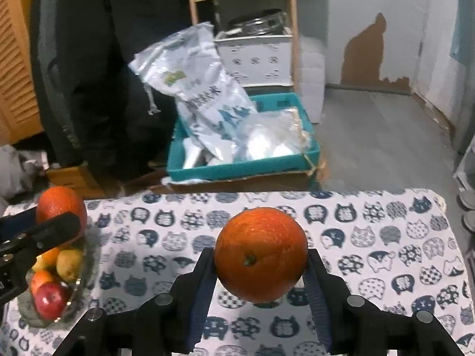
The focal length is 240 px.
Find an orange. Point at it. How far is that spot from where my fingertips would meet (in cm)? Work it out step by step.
Where the fingertips would meet: at (261, 261), depth ≈ 12.9 cm
Orange: at (260, 256), depth ≈ 10.0 cm
Forward = object depth - fingertip depth = 10.0 - 12.9 = -2.9 cm
Right of the fingertips ≈ -0.1 cm
Down from the fingertips ≈ -1.0 cm
Total distance = sqrt(forward^2 + right^2 + down^2) = sqrt((-2.9)^2 + (-0.1)^2 + (-1.0)^2) = 3.1 cm
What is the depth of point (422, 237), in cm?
33.6
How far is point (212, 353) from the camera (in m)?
0.271
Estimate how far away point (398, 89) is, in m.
1.437
